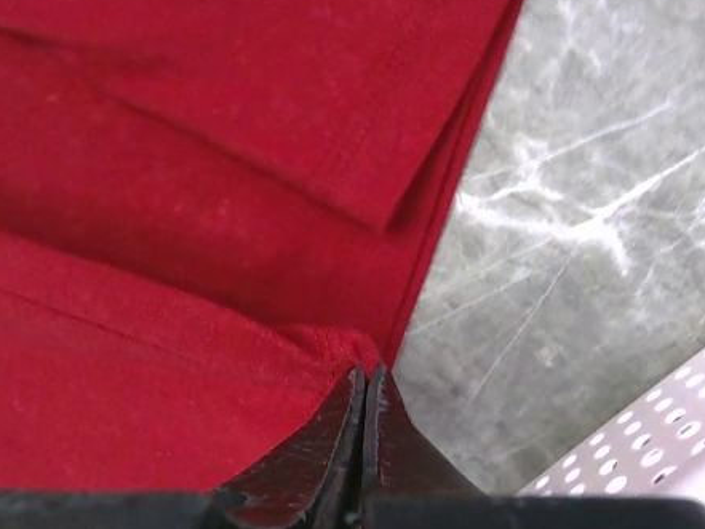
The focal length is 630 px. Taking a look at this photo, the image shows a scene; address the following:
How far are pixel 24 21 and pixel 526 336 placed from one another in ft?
0.597

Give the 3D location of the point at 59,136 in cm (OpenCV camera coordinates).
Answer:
(-9.1, -3.9, 20.3)

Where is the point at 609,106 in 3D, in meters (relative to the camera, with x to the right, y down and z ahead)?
(0.080, -0.049, 0.194)

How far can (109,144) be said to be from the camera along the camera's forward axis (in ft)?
0.667

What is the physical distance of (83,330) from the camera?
19.9 cm

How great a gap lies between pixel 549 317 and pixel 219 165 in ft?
0.384

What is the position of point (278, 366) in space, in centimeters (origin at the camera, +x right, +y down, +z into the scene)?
(-2.3, 3.2, 19.7)

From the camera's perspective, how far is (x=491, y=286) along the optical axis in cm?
20.4

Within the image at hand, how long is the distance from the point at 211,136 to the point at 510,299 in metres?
0.108

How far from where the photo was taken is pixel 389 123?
193 mm

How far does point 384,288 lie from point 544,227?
0.181 ft

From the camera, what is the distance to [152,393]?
0.206 metres

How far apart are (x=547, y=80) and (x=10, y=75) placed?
0.165 m

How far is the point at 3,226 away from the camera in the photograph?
8.27 inches

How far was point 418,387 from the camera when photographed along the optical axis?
8.31 inches

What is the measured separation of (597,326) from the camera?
0.204m

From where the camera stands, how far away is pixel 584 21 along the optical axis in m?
0.191

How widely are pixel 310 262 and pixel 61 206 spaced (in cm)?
8.1
